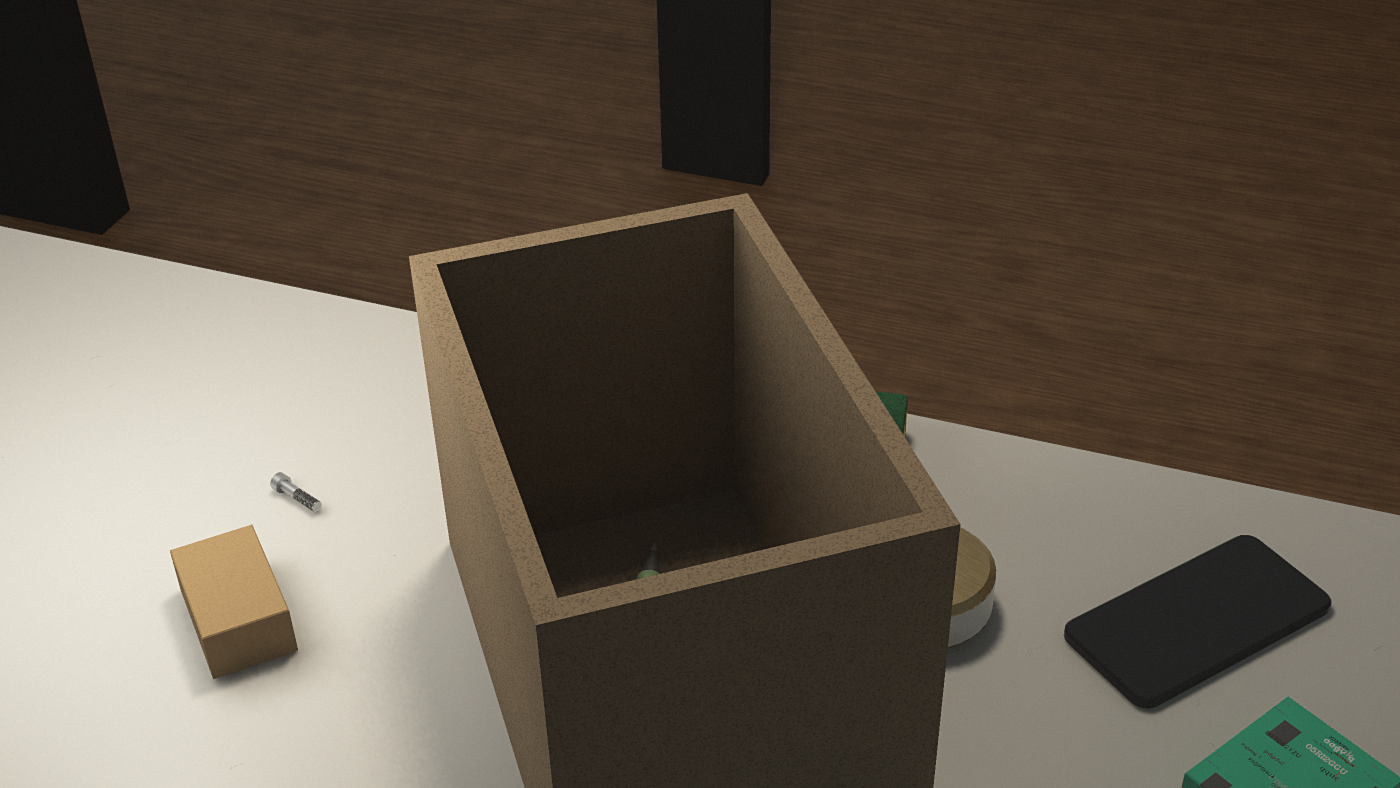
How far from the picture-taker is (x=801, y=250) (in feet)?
9.415

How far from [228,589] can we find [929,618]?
438 millimetres

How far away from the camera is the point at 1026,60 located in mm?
3359

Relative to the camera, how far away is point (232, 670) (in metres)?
1.043

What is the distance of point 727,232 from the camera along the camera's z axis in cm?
103.4

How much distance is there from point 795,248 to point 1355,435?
2.970 ft

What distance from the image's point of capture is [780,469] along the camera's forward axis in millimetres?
1043

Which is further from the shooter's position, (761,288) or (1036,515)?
(1036,515)

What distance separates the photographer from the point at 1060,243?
287.4 cm

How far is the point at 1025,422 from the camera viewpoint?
2.521 metres

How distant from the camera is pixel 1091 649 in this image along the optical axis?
103.8 centimetres

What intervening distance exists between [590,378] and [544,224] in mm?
1903

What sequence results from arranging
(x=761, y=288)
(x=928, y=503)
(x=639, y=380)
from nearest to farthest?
1. (x=928, y=503)
2. (x=761, y=288)
3. (x=639, y=380)

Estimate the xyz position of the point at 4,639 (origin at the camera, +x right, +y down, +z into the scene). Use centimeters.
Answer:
(-41.9, 14.8, 106.9)

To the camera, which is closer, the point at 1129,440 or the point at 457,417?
the point at 457,417

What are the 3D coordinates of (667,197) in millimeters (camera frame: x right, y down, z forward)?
(-55, -332, 3001)

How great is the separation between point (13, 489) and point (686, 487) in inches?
17.61
